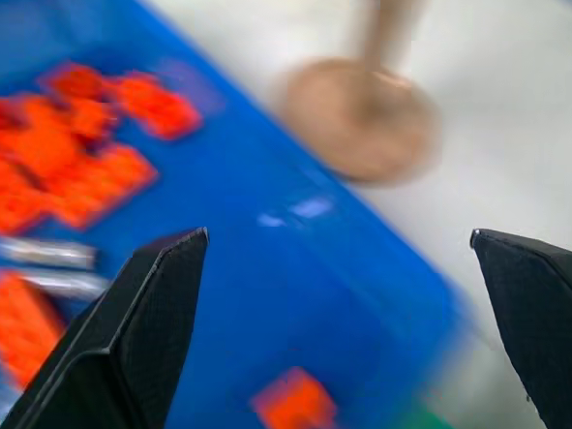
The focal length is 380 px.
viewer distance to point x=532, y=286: 77 mm
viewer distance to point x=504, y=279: 88 mm
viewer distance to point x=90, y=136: 264 mm
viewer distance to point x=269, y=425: 179 mm
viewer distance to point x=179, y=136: 278 mm
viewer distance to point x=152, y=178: 259 mm
